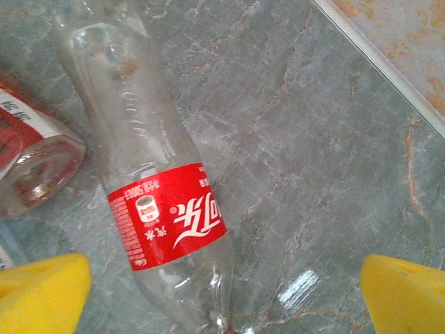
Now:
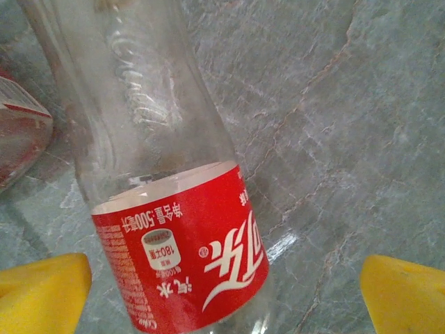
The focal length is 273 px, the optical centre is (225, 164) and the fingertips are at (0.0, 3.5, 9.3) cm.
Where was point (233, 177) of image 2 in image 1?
[195, 169]
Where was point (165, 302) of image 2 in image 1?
[150, 243]
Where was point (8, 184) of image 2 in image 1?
[55, 191]
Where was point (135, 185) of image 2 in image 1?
[132, 171]
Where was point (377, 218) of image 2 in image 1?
[326, 210]
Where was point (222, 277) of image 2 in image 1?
[186, 227]
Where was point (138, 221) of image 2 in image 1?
[133, 192]
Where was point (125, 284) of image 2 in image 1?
[127, 237]
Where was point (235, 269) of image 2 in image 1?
[195, 223]
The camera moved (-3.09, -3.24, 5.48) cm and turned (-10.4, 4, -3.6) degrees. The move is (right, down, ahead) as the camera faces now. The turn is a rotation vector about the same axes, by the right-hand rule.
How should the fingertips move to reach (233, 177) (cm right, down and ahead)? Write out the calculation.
Match in image 1: (195, 169)
Lens distortion: small
Without the rotation = (195, 169) rotated by (10.4, -4, 3.6) degrees = (176, 116)
Parallax in y = 116 - 177 = -61 px
Pixels from centre = 116 - 164 = -48 px
Depth = (focal length × move down - pixels from centre × move ahead) / parallax = (273 × (-3.24) - (-48) × 5.48) / (-61) = (-884.52 - (-263.04)) / (-61) = -621.48 / (-61) = 10.2 cm
Right of the camera = (x - centre x) × depth / focal length = (233 - 225) × 10.2 / 273 = 0.3 cm
Down from the camera = (y - centre y) × depth / focal length = (177 - 164) × 10.2 / 273 = 0.5 cm
Offset = (right, down, depth) - fingertips = (0.3, 0.5, 10.2) - (0.0, 3.5, 9.3) = (0.3, -3.0, 0.9) cm
Between the fingers? no
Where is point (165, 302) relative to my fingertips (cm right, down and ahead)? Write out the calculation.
Match in image 1: (150, 243)
Lens distortion: small
Without the rotation = (150, 243) rotated by (10.4, -4, 3.6) degrees = (129, 187)
Parallax in y = 187 - 302 = -115 px
Pixels from centre = 187 - 164 = 23 px
Depth = (focal length × move down - pixels from centre × move ahead) / parallax = (273 × (-3.24) - 23 × 5.48) / (-115) = (-884.52 - 126.04) / (-115) = -1010.56 / (-115) = 8.8 cm
Right of the camera = (x - centre x) × depth / focal length = (165 - 225) × 8.8 / 273 = -1.9 cm
Down from the camera = (y - centre y) × depth / focal length = (302 - 164) × 8.8 / 273 = 4.4 cm
Offset = (right, down, depth) - fingertips = (-1.9, 4.4, 8.8) - (0.0, 3.5, 9.3) = (-1.9, 0.9, -0.5) cm
Between the fingers? yes
